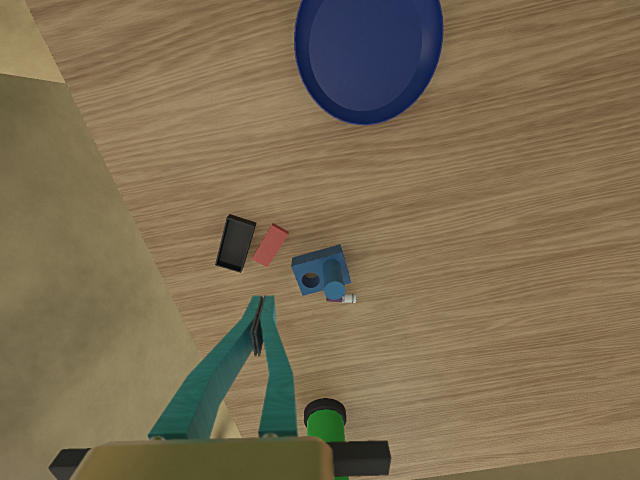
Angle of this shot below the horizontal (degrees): 67
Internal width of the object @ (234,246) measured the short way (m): 0.04
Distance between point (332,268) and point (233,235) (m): 0.16
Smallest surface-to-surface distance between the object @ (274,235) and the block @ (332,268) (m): 0.03
